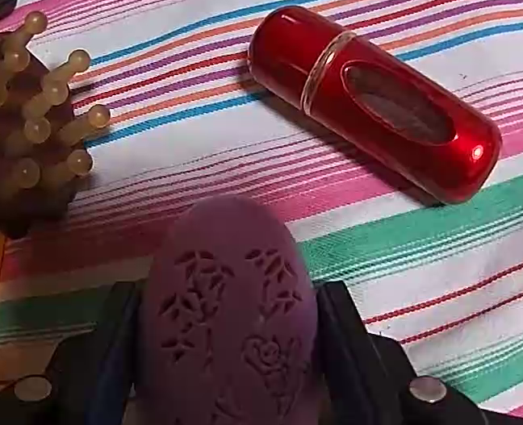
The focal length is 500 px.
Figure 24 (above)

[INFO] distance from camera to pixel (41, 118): 11.5 cm
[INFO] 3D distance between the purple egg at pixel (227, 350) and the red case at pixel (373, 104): 7.0 cm
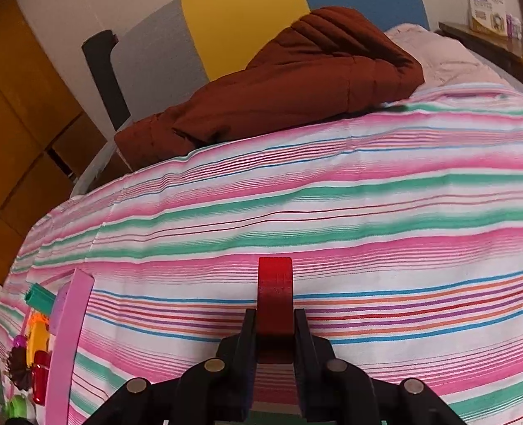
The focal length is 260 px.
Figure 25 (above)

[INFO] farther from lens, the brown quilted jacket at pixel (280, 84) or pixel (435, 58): pixel (435, 58)
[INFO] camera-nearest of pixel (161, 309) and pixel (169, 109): pixel (161, 309)
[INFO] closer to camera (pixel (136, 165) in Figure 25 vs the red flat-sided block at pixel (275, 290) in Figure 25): the red flat-sided block at pixel (275, 290) in Figure 25
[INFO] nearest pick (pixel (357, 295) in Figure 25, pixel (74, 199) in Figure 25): pixel (357, 295) in Figure 25
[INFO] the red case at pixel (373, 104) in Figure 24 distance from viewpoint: 12.3 cm
